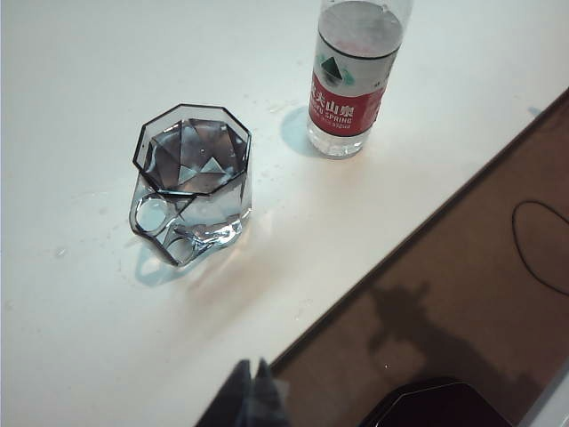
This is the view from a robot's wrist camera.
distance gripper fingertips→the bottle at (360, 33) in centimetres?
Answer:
26.5 cm in a straight line.
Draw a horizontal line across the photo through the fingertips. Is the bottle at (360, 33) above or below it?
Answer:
In the photo, the bottle at (360, 33) is above the fingertips.
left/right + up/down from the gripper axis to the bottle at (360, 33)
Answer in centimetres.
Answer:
Go 5.6 cm right and 5.2 cm up.
